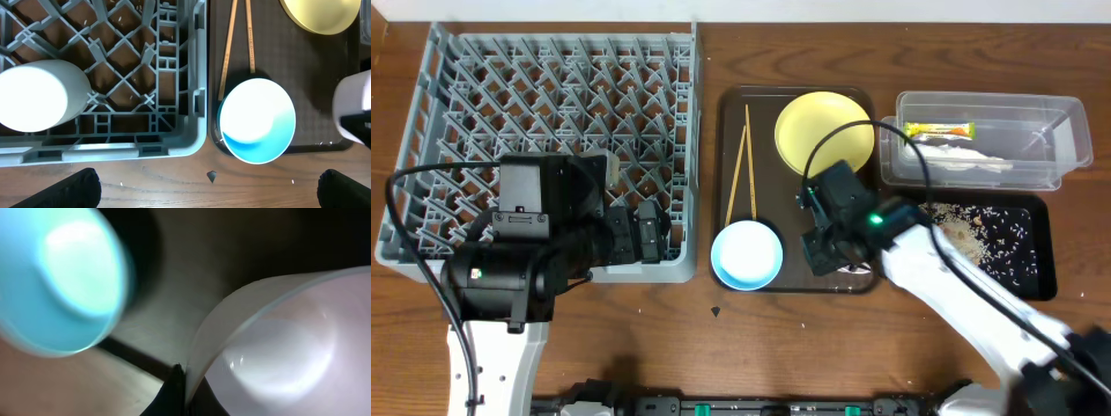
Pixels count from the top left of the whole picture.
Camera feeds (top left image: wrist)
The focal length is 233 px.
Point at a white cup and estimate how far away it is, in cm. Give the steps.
Pixel: (28, 94)
Edge pixels: (28, 63), (49, 127)
Span in pixels = √((49 − 28)² + (127 − 63)²) = 67 px
Actual span ≈ 5.7 cm
Distance from the camera = focal length × actual span ÷ span in pixels = 233 × 5.7 ÷ 67 = 19.8 cm
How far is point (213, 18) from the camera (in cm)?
35.5
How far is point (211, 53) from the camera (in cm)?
35.2
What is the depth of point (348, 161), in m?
0.438
